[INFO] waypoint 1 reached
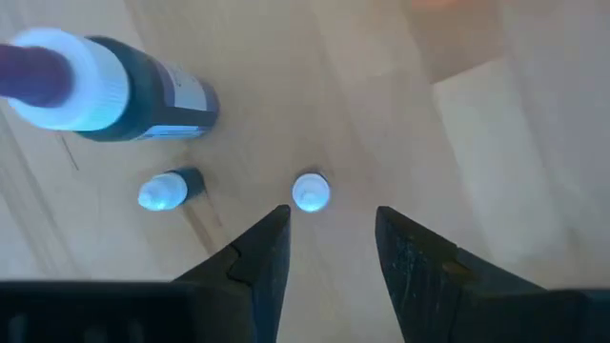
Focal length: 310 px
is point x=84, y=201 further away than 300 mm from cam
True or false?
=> False.
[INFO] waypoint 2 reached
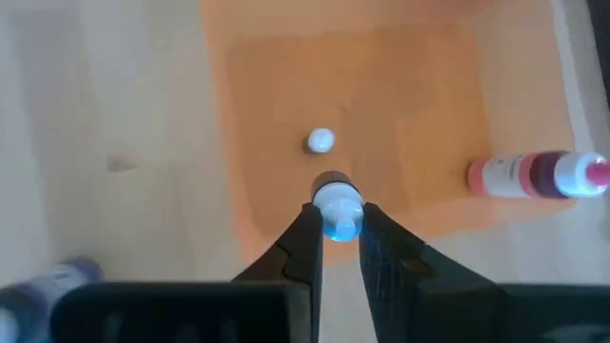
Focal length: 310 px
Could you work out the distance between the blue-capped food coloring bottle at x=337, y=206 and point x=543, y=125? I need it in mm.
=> ~315 mm
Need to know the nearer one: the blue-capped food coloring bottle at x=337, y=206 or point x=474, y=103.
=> Should be the blue-capped food coloring bottle at x=337, y=206.
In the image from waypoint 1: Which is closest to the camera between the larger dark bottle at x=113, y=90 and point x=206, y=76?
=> Closer: the larger dark bottle at x=113, y=90
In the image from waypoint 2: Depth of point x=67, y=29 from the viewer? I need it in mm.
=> Depth: 232 mm.
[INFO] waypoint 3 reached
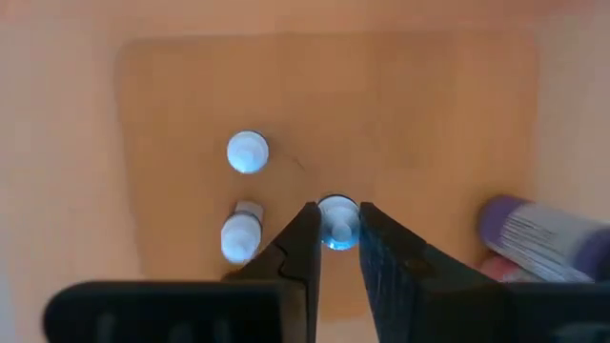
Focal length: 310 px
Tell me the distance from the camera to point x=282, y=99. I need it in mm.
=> 166 mm.
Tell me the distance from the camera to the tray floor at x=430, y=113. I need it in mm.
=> It's roughly 176 mm from the lens.
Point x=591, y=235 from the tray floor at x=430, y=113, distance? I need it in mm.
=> Approximately 91 mm.
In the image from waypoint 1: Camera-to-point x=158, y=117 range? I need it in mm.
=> Approximately 110 mm.
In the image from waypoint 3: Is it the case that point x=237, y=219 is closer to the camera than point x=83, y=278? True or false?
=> True.
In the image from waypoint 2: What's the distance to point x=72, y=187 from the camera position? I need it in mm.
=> Depth: 227 mm.
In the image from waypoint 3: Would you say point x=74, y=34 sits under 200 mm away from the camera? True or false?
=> True.
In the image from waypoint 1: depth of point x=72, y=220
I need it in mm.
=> About 186 mm from the camera.
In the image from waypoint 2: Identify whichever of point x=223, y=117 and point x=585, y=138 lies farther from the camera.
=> It's point x=585, y=138.
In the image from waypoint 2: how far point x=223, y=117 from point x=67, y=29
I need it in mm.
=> Roughly 132 mm in a straight line.
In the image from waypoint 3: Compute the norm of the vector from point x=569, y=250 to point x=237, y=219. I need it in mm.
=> About 149 mm apart.
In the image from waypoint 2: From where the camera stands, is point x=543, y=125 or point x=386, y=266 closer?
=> Point x=386, y=266 is closer.
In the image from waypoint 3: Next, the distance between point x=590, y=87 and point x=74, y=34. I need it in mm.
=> I get 287 mm.
